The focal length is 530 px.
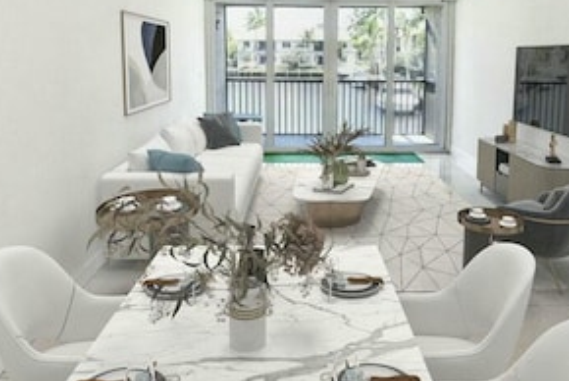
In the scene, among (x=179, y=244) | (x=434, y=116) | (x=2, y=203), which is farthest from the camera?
(x=434, y=116)

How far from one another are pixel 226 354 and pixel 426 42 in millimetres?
7246

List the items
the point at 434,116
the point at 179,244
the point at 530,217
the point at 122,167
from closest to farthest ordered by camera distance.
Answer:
the point at 179,244
the point at 530,217
the point at 122,167
the point at 434,116

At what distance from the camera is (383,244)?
4.38m

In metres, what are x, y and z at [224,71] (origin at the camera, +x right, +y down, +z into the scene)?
(-0.91, -1.87, 8.02)

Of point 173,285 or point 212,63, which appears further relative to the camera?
point 212,63

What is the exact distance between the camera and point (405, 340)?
1590mm

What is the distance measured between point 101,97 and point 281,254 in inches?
113

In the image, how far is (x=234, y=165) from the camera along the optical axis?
5.09m

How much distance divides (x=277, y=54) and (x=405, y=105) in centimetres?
217

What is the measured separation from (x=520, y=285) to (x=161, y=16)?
473cm

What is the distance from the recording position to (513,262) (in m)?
1.91

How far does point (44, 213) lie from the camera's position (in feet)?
10.5

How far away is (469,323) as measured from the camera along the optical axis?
2103mm

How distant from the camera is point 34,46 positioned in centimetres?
295

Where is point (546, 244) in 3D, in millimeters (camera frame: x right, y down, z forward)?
(1707, 331, 3404)

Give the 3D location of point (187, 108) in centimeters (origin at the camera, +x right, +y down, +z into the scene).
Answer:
(-121, -107, 665)

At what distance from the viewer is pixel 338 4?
7.51 m

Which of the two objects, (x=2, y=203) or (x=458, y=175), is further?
(x=458, y=175)

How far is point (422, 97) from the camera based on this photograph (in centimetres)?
816

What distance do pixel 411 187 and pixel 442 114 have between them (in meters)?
2.45

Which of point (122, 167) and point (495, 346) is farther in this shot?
point (122, 167)

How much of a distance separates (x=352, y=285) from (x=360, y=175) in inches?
134
